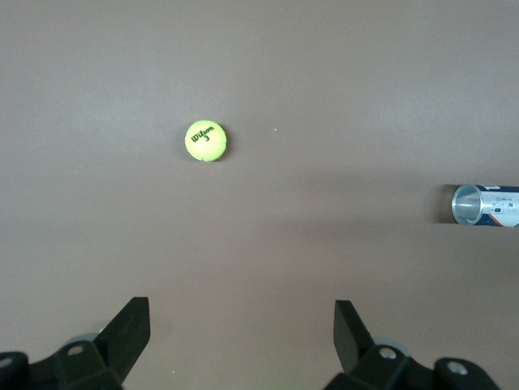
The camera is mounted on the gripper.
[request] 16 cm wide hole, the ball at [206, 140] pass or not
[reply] Yes.
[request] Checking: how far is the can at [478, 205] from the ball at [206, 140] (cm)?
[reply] Approx. 48.3 cm.
